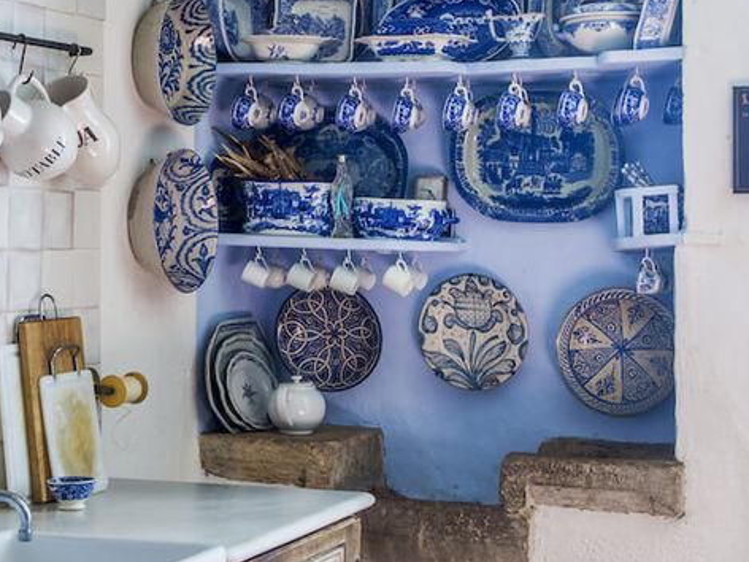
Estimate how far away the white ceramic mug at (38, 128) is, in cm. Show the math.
Edge pixels: (32, 74), (32, 180)
Real size: about 18.6 cm
Size in the image = 180 - 74 = 106 px
Focal length: about 1620 px
Distance = focal length * real size / size in the image = 1620 * 18.6 / 106 = 284.3 cm
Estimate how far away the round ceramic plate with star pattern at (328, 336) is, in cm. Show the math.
Edge pixels: (274, 342), (382, 342)
Real size: about 25.1 cm
Size in the image = 382 - 274 = 108 px
Distance = focal length * real size / size in the image = 1620 * 25.1 / 108 = 376.5 cm
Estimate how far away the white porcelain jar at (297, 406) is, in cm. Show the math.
Edge pixels: (268, 406), (326, 406)
Real size: about 12.6 cm
Size in the image = 326 - 268 = 58 px
Distance = focal length * real size / size in the image = 1620 * 12.6 / 58 = 351.9 cm
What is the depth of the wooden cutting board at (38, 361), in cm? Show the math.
Edge pixels: (46, 315), (46, 504)
Real size: about 33.9 cm
Size in the image = 504 - 315 = 189 px
Distance = focal length * real size / size in the image = 1620 * 33.9 / 189 = 290.6 cm
